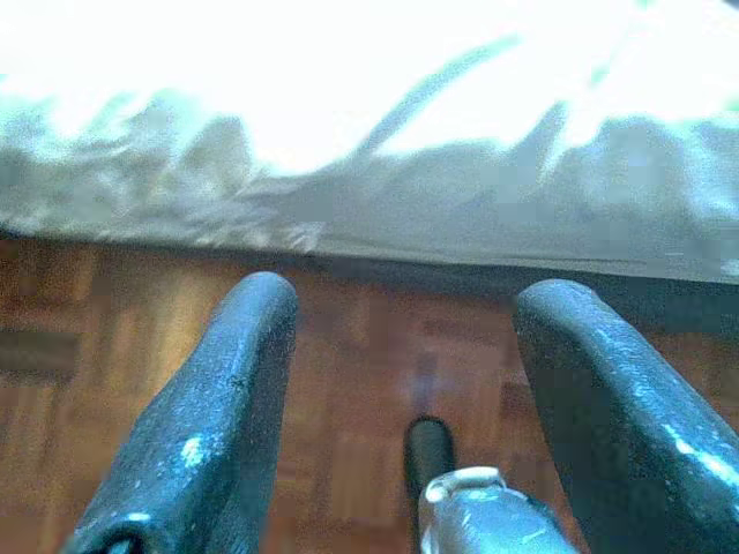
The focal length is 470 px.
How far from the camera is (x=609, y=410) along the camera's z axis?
0.215 ft

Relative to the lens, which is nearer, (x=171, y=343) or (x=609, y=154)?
(x=609, y=154)

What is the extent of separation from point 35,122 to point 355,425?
524 mm

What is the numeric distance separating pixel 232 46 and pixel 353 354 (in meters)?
0.485

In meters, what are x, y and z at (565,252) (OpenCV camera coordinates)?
(0.135, -0.019, 0.324)

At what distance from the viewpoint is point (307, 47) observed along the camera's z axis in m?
0.235

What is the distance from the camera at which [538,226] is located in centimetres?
29.6

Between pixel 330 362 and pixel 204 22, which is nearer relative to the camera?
pixel 204 22

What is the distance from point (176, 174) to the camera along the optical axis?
0.287m

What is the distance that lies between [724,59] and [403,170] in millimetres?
167

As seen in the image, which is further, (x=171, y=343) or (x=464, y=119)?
(x=171, y=343)

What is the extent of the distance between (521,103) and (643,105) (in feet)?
0.197

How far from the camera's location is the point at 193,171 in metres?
0.282

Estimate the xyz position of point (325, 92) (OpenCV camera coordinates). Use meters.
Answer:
(-0.025, -0.097, 0.239)

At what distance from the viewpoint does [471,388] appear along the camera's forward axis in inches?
26.02

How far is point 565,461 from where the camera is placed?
8.2cm

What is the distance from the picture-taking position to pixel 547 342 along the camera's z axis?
87mm

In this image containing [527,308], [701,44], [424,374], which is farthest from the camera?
[424,374]

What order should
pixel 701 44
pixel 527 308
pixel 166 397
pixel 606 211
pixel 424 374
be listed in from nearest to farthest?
pixel 166 397
pixel 527 308
pixel 701 44
pixel 606 211
pixel 424 374

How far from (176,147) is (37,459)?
0.638 meters

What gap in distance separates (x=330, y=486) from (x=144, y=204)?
49.0 centimetres

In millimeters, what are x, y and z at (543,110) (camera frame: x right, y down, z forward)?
(86, -85, 232)

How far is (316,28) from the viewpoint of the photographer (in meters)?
0.233
